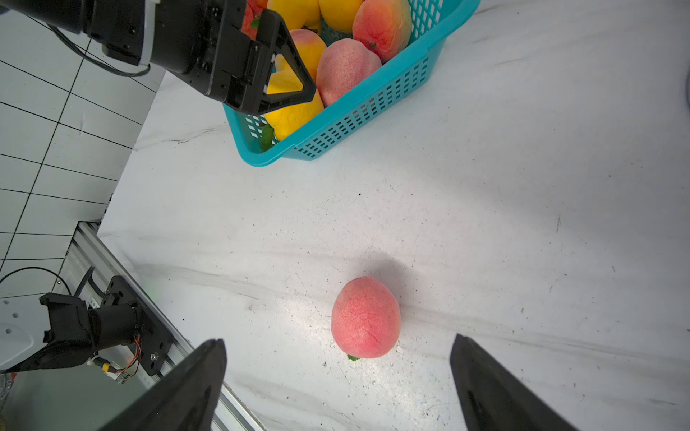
Does the width of the peach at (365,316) exceed 0.1 m? Write 1 for yes and 0 for no. Answer: 0
From the teal perforated plastic basket at (375,87), in which camera directions and by how much does the peach at (365,316) lie? Left/right, up/down, forward/back please. Answer: 0.007 m to the left; 0.195 m down; 0.010 m forward
